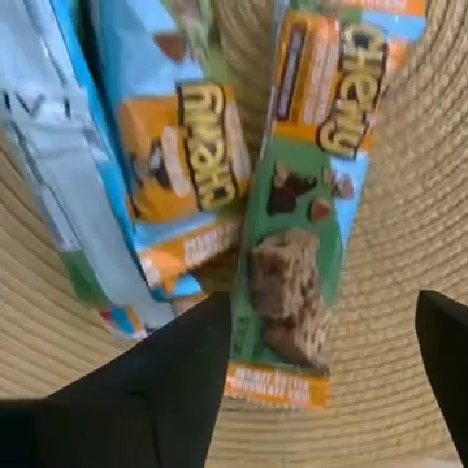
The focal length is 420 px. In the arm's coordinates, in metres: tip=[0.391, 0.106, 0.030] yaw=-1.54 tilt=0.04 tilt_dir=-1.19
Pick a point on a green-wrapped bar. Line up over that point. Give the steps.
Green-wrapped bar: pixel (297, 222)
Going straight down, the gripper lands at: (315, 278)
Offset right in the image ≈ -0.005 m
Offset up in the image ≈ 0.018 m
Image right, in the arm's axes = (cos(yaw), sin(yaw)) = (cos(-1.54), sin(-1.54)) = (0.031, -1.000)
Image up, in the arm's axes = (-sin(yaw), cos(yaw)) = (1.000, 0.031)
Move = offset right * image right + offset up * image up = -0.005 * (0.031, -1.000) + 0.018 * (1.000, 0.031) = (0.018, 0.006) m
Goal = tip + move = (0.391, 0.106) + (0.018, 0.006) = (0.409, 0.112) m
Length of the move = sqrt(0.018^2 + 0.006^2) = 0.019 m
Lined up already (within 0.02 m)? 0.019 < 0.02, so yes
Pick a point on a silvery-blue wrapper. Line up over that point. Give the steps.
Silvery-blue wrapper: pixel (26, 130)
Going straight down, the gripper lands at: (315, 278)
Offset right in the image ≈ -0.072 m
Offset up in the image ≈ 0.044 m
Image right, in the arm's axes = (cos(yaw), sin(yaw)) = (cos(-1.54), sin(-1.54)) = (0.031, -1.000)
Image up, in the arm's axes = (-sin(yaw), cos(yaw)) = (1.000, 0.031)
Move = offset right * image right + offset up * image up = -0.072 * (0.031, -1.000) + 0.044 * (1.000, 0.031) = (0.042, 0.073) m
Goal = tip + move = (0.391, 0.106) + (0.042, 0.073) = (0.433, 0.179) m
Length of the move = sqrt(0.042^2 + 0.073^2) = 0.084 m
Lined up already (within 0.02 m)? 0.084 >= 0.02, so no
